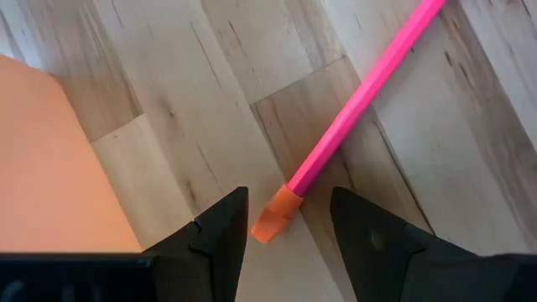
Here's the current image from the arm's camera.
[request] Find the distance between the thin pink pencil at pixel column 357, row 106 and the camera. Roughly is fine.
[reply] 4 in
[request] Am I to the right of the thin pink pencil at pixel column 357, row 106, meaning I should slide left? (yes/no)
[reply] No
